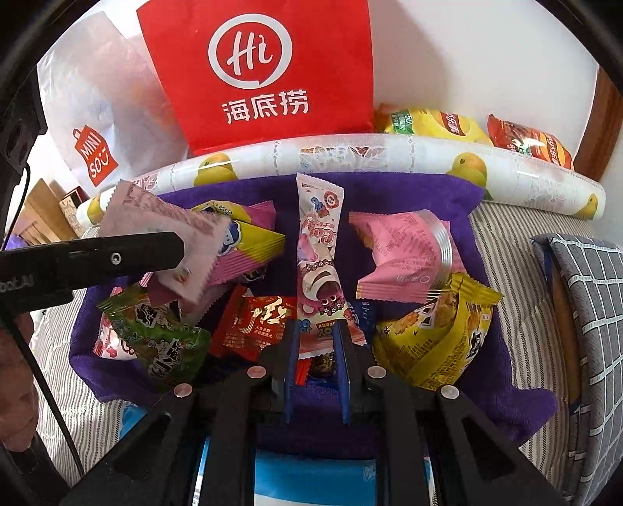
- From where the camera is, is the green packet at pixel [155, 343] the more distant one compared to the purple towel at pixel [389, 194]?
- No
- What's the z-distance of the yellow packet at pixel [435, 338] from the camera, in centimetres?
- Roughly 8.6cm from the viewpoint.
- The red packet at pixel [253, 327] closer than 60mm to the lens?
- No
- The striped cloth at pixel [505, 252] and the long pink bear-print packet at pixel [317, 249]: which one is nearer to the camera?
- Pretty sure it's the long pink bear-print packet.
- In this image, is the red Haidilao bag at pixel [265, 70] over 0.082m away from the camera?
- Yes
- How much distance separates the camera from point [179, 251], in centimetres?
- Roughly 10.4cm.
